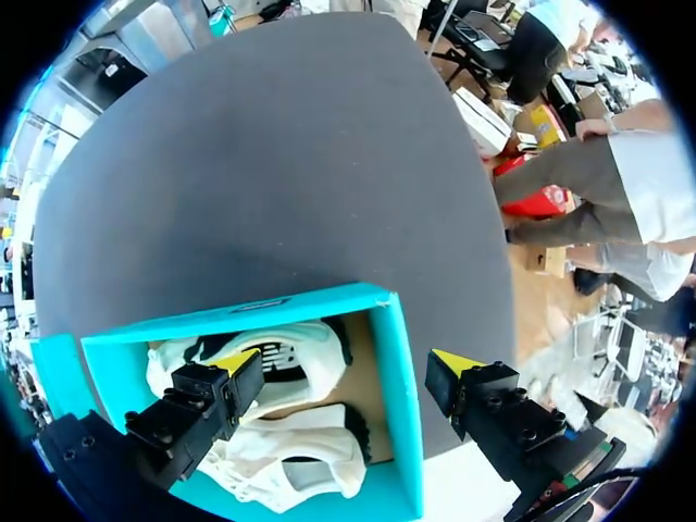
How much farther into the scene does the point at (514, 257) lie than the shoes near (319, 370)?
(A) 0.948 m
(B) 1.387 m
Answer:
A
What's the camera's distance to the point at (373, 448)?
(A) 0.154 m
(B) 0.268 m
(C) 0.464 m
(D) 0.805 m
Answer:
B
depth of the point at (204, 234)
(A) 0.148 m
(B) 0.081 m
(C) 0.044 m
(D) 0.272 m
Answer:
D
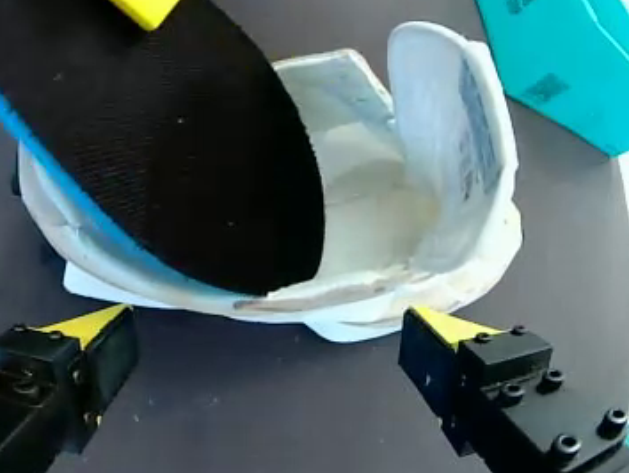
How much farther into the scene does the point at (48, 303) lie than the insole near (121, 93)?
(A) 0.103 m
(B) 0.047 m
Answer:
A
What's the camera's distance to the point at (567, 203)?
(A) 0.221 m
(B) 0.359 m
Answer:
B
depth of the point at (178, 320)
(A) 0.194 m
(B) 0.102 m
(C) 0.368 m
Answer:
A
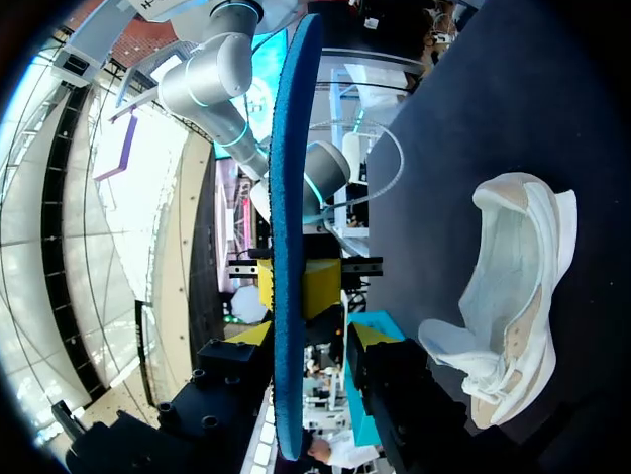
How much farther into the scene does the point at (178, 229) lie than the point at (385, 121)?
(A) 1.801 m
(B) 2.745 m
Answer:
B
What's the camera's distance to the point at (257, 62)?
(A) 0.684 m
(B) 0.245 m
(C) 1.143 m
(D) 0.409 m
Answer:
C
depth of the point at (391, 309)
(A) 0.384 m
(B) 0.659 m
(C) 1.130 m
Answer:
B
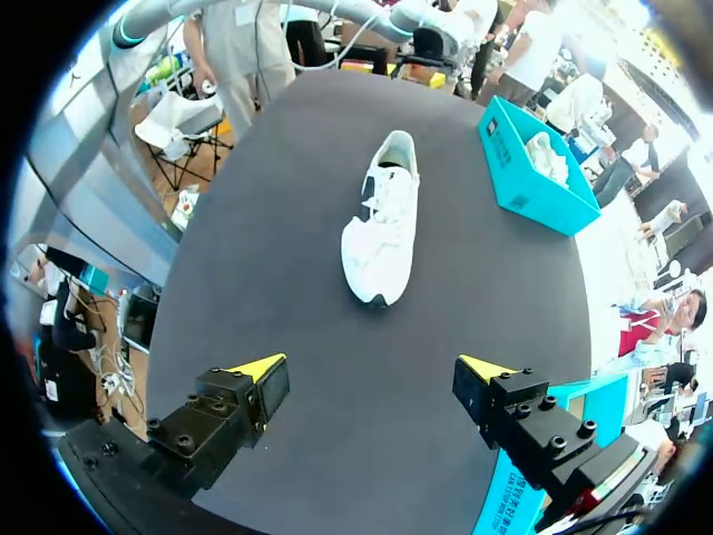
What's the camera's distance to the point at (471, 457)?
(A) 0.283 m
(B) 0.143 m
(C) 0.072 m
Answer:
A
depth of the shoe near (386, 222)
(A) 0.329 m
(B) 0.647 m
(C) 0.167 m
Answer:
A
